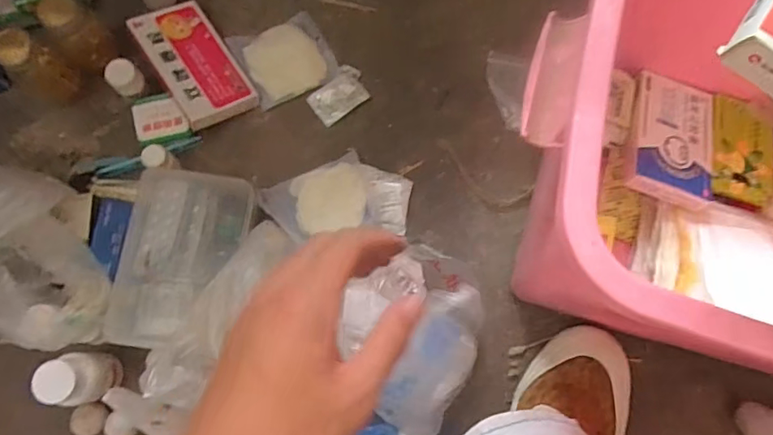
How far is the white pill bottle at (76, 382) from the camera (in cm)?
47.8
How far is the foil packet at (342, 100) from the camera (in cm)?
59.2
